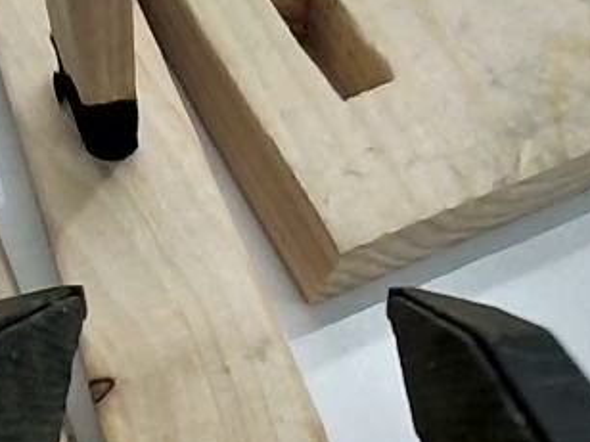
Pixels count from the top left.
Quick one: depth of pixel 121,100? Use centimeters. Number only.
10.9
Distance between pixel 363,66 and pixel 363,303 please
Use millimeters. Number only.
56
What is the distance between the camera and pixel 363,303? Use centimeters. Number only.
12.9
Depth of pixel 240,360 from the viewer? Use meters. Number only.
0.101
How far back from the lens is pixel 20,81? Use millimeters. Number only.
126
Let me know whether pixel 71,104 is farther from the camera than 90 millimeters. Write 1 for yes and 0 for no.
1
